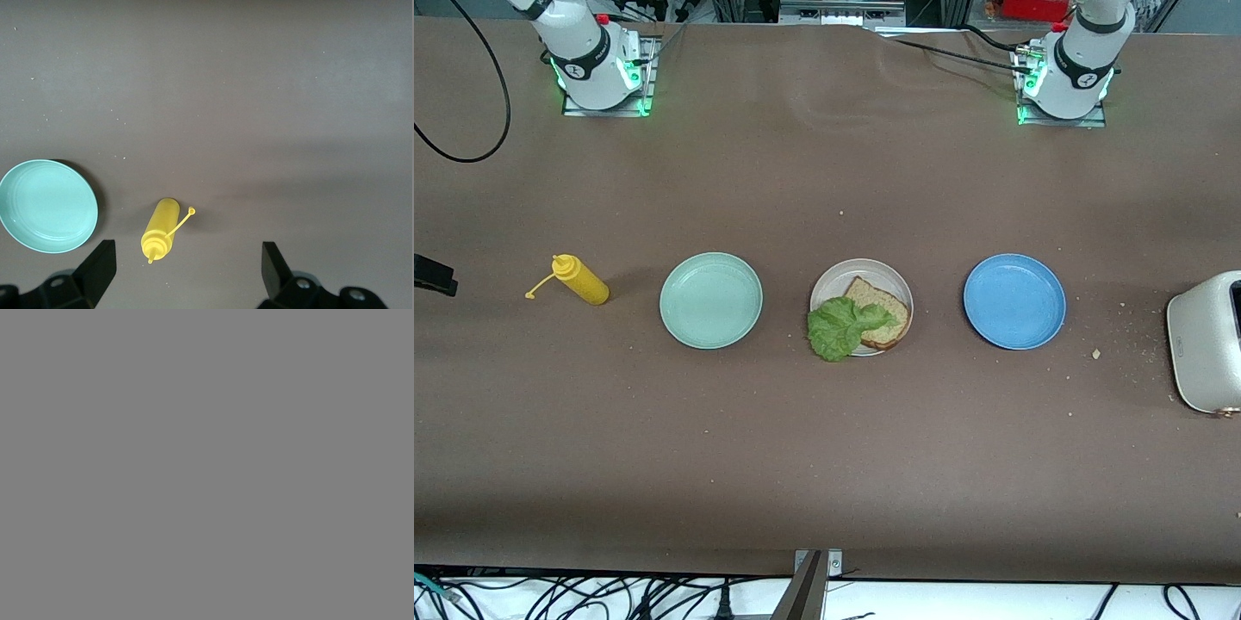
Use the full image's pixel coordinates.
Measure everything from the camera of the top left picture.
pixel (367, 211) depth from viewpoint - 51.3 cm.
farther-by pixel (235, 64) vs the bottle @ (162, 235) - 7.5 cm.
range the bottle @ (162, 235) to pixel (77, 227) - 24.5 cm.
